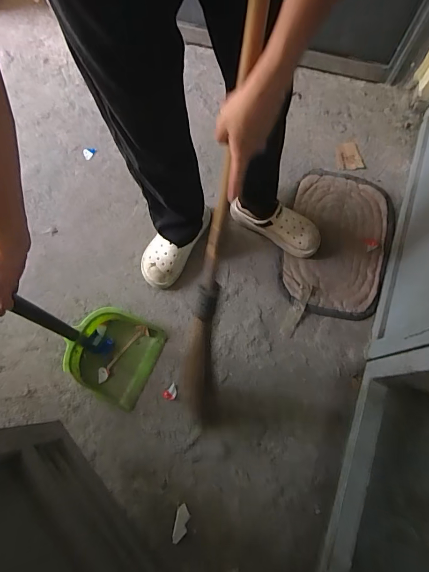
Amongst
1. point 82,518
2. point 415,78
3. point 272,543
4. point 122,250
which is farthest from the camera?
point 415,78

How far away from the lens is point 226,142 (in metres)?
0.509

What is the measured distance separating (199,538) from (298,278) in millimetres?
722

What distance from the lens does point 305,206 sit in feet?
3.779

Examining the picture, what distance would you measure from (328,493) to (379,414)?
9.50 inches

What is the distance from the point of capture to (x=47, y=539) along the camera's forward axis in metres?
0.557

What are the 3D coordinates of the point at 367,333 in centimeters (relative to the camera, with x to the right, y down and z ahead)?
(43.5, 13.4, 103.3)

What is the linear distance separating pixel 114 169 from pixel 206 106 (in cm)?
39.4

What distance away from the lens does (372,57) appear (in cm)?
122.7

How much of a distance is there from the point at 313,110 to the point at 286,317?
2.460 feet

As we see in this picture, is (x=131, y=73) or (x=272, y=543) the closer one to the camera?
(x=131, y=73)

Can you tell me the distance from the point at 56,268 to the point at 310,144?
0.916m

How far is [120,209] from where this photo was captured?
3.797 ft

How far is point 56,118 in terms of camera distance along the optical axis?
4.087 ft

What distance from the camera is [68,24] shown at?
49.1 cm

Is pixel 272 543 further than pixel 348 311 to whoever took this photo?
No

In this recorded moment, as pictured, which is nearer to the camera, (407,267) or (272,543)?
(272,543)

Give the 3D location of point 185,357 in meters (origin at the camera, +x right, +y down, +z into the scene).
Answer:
(-0.082, 0.200, 1.012)

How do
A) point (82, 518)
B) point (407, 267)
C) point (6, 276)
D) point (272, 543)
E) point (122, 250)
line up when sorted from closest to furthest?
point (6, 276), point (82, 518), point (272, 543), point (407, 267), point (122, 250)

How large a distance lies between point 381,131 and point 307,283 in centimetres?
62.7

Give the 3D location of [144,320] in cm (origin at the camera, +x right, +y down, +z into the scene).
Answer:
(-19.9, 9.8, 103.4)

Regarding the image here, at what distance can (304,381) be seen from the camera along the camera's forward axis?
1002 mm

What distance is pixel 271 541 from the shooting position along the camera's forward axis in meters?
0.860
